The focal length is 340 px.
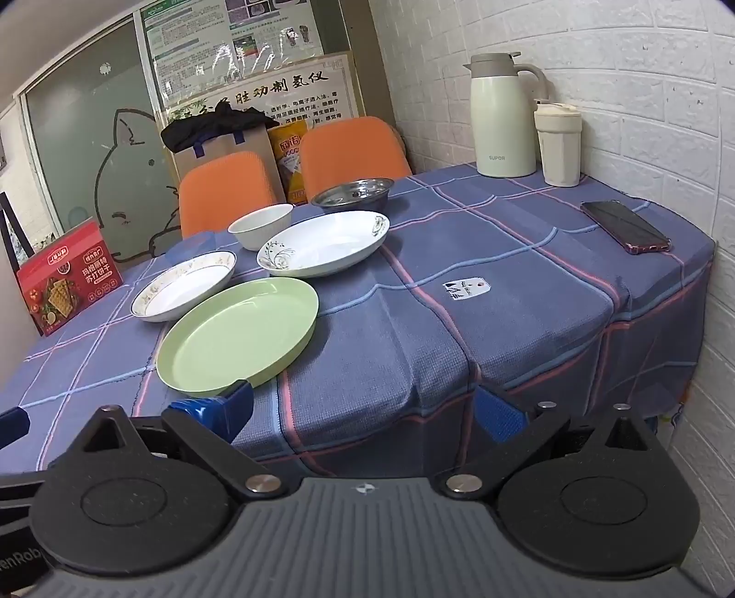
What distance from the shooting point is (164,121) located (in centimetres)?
123.8

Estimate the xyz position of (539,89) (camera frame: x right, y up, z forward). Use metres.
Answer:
(0.342, 0.418, 0.523)

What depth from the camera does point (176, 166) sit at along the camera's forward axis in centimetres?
121.1

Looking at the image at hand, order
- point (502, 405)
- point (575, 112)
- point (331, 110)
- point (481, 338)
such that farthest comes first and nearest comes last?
point (331, 110), point (575, 112), point (481, 338), point (502, 405)

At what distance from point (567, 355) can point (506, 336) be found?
0.196ft

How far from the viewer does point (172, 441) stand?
7.4cm

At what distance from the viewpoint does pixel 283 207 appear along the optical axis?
0.568 metres

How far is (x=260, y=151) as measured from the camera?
1.275m

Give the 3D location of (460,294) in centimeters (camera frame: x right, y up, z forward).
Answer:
(8.8, 0.5, 31.6)

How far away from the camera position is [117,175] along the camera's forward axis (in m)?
1.316

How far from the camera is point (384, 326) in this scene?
297 millimetres

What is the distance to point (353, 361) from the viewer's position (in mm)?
273

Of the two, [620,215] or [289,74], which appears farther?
[289,74]

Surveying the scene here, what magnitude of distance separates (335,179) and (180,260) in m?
0.718

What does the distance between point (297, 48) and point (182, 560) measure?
1.694 m

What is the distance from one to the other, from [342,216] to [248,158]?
723mm

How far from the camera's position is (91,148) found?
1198 millimetres

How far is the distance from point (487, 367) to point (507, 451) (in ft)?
0.597

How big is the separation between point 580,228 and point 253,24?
5.180ft

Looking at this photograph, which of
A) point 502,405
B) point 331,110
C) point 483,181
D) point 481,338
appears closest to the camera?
point 502,405

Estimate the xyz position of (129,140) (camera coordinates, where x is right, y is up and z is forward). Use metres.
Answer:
(-1.172, 0.783, 1.253)

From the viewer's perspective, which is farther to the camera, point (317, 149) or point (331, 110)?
point (331, 110)

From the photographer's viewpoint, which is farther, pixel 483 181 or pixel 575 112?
pixel 483 181
